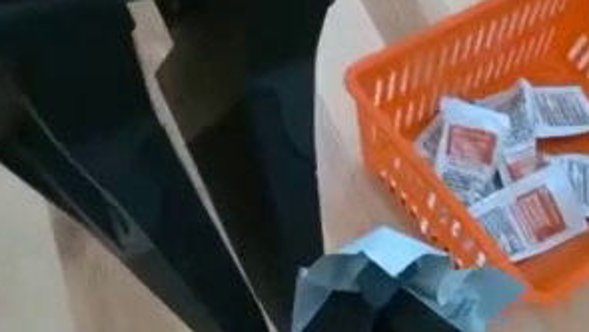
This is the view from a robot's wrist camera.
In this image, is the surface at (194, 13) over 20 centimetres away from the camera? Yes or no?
No
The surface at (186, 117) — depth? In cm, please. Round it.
The surface at (186, 117) lies at roughly 14 centimetres from the camera.
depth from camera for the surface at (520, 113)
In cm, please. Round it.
The depth of the surface at (520, 113) is 30 centimetres.
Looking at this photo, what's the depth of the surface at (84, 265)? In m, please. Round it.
The depth of the surface at (84, 265) is 0.26 metres.
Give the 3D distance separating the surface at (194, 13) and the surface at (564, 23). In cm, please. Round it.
A straight line from the surface at (194, 13) to the surface at (564, 23) would be 25 centimetres long.
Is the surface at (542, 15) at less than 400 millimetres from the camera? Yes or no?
Yes
